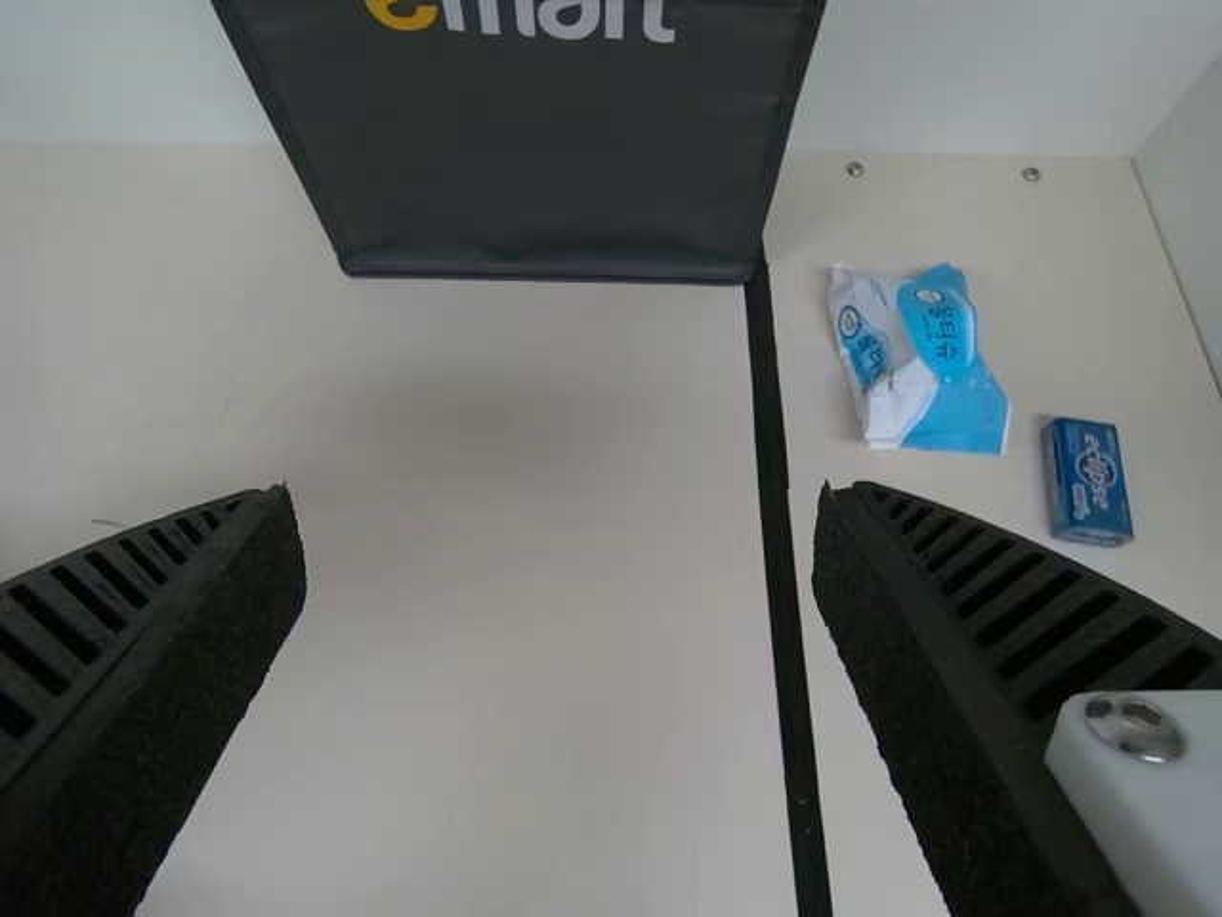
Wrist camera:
Report the depth value at the black strip at <808, 849>. Use millimeters. Roughly is fine.
Answer:
~384mm.
How long is the small blue box from one end to the other? Use millimeters. Roughly is fine.
Answer:
~78mm.
I'm wondering whether the small blue box is less wide than 100mm.
Answer:
Yes.
